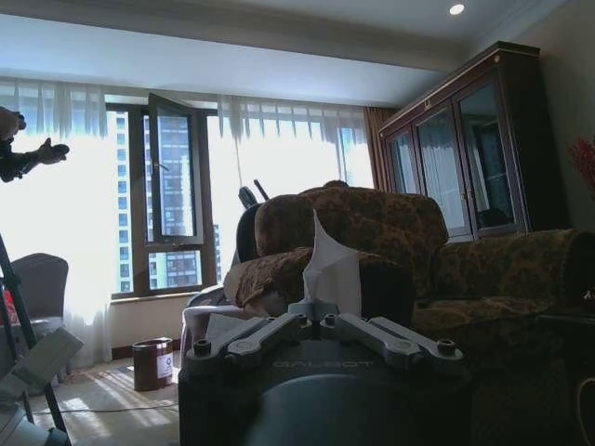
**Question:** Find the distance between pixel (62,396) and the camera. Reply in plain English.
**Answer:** Pixel (62,396) is at a depth of 2.00 metres.

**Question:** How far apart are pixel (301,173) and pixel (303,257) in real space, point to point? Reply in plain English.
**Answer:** A straight line from pixel (301,173) to pixel (303,257) would be 2.88 metres long.

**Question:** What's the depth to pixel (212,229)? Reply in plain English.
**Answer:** The depth of pixel (212,229) is 3.50 metres.

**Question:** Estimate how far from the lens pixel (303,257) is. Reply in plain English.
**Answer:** The range from the camera to pixel (303,257) is 0.90 metres.

